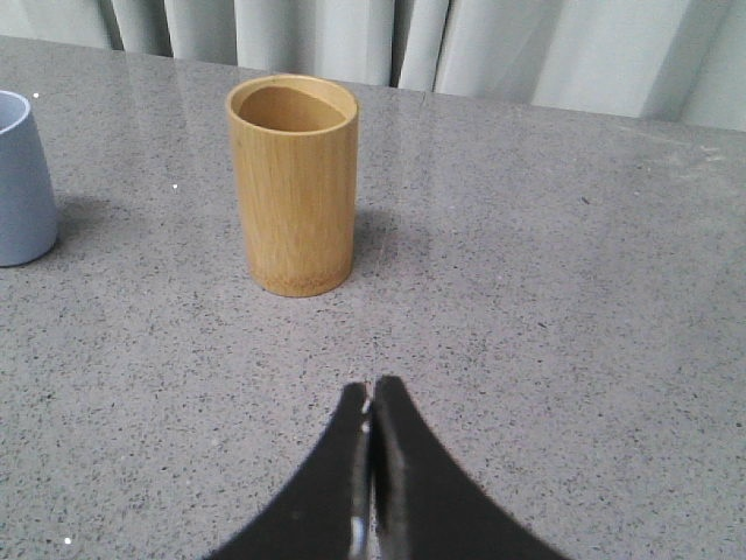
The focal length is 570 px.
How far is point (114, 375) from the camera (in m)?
0.349
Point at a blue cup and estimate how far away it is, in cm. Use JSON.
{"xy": [27, 198], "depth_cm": 38.6}
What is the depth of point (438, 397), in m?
0.349
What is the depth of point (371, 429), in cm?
9.2
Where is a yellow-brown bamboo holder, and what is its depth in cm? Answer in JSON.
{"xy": [294, 123], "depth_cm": 39.6}
